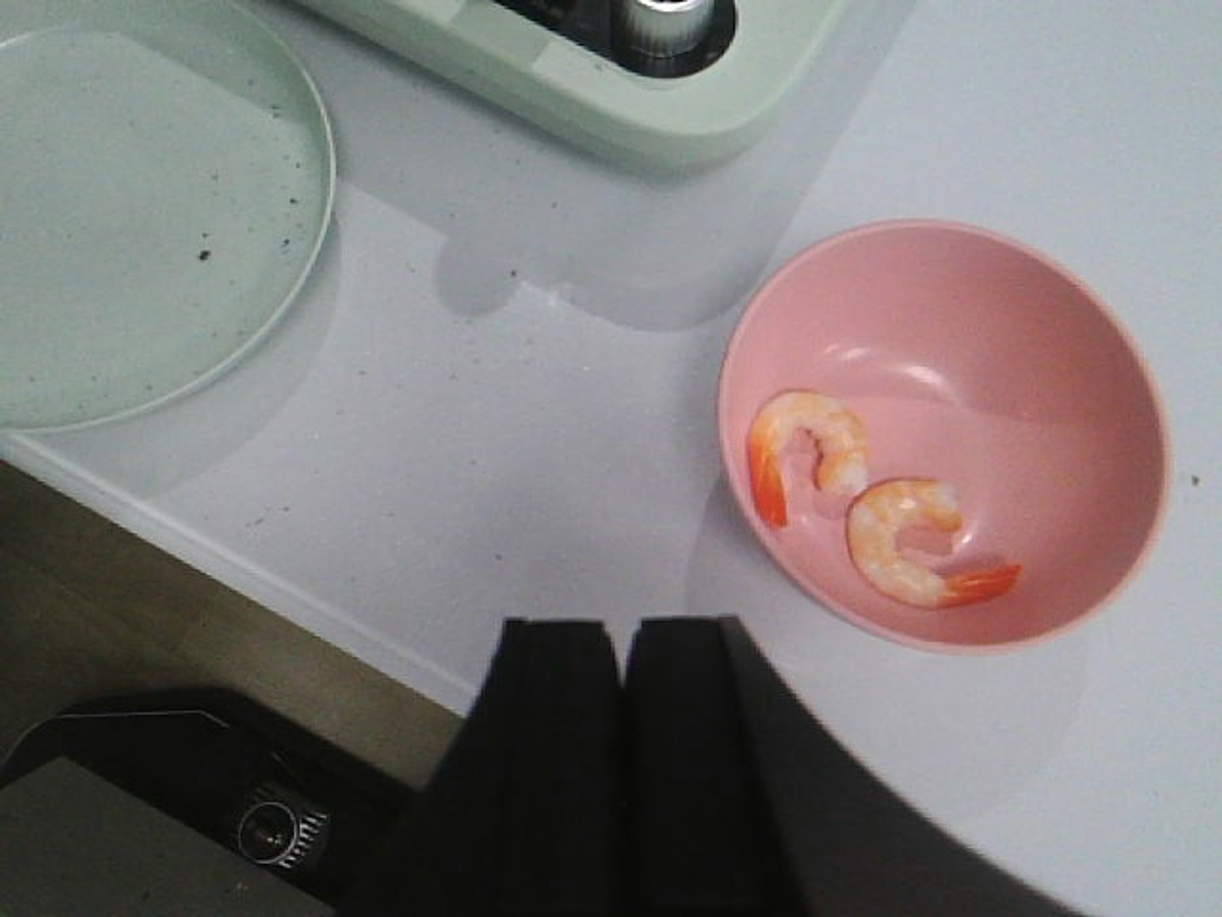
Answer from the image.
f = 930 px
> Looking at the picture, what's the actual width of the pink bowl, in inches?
about 5.2 inches
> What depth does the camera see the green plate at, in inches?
about 13.8 inches
